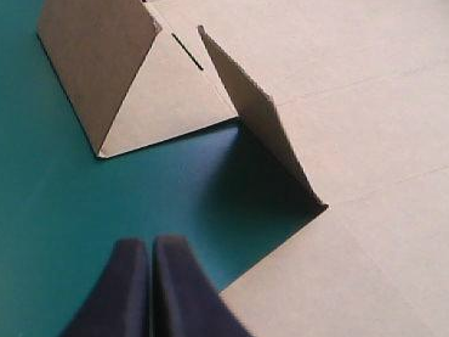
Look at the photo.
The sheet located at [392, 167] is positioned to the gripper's right.
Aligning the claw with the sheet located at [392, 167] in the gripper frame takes 158 millimetres to the right and 90 millimetres down.
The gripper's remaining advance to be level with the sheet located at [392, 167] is 246 millimetres.
